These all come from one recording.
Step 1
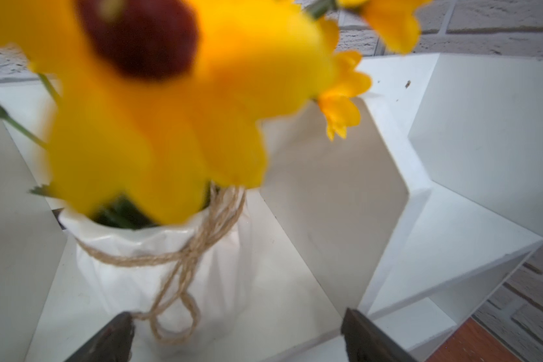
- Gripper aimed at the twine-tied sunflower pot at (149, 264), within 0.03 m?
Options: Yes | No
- No
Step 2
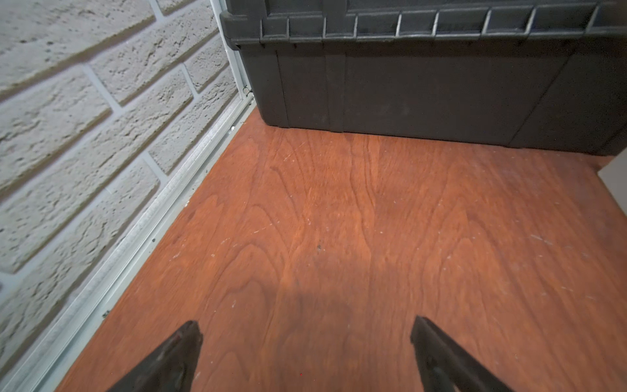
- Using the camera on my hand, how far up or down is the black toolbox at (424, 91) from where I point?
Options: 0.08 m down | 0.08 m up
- 0.08 m up
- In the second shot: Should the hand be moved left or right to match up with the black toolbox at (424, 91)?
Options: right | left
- right
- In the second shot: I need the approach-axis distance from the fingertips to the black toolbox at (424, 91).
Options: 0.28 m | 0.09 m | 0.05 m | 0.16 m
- 0.16 m
